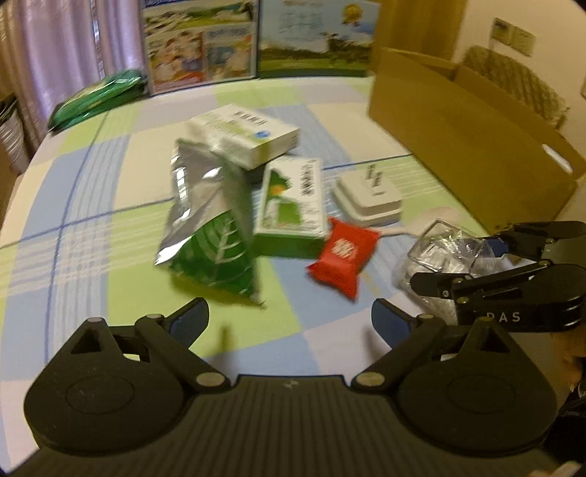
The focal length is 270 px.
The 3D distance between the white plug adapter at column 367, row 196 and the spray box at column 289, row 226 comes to 87mm.
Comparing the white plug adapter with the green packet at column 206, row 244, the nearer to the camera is the green packet.
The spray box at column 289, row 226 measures 56mm across.
